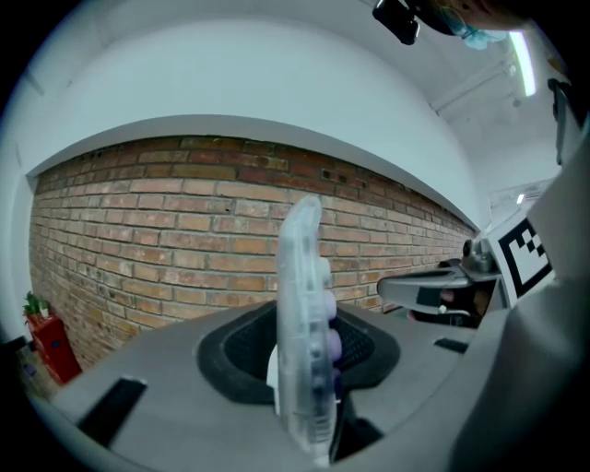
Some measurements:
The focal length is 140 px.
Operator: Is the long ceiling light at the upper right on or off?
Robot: On
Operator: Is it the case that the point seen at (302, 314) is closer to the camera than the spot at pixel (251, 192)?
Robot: yes
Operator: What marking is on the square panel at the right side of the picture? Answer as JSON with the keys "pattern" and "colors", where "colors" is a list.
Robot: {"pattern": "blocky square marker", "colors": ["black", "white"]}
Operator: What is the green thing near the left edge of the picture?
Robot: A plant
